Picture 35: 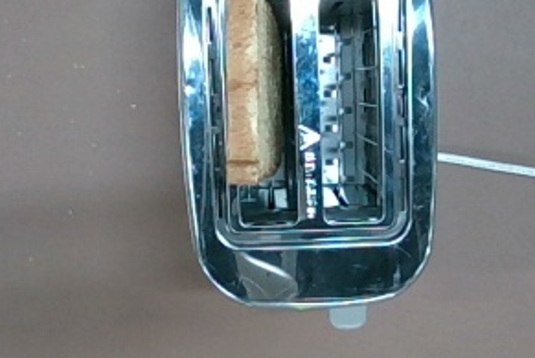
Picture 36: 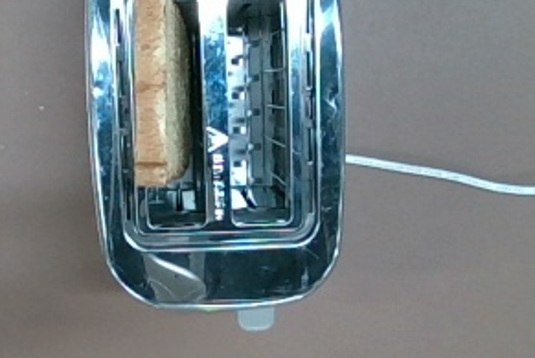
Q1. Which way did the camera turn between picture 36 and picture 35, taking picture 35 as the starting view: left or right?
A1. right

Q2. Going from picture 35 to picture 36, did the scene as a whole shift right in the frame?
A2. no

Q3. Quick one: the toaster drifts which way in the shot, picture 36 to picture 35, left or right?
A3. right

